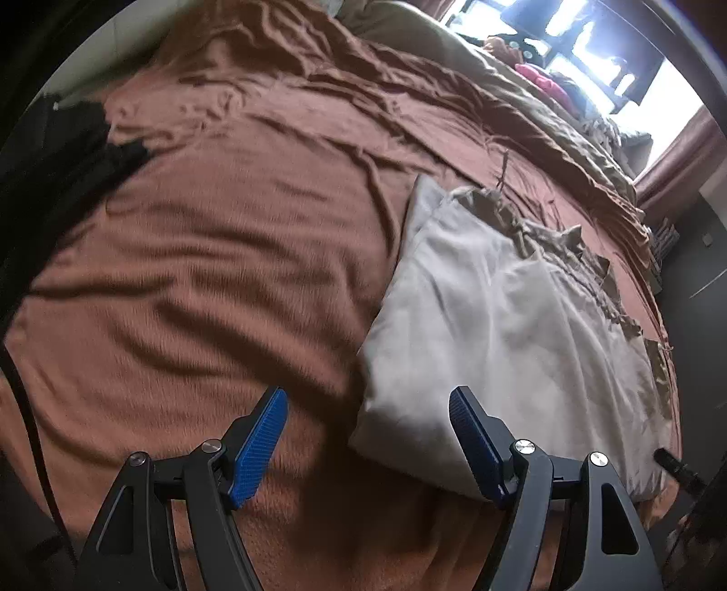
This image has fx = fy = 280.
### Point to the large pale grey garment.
(490, 309)

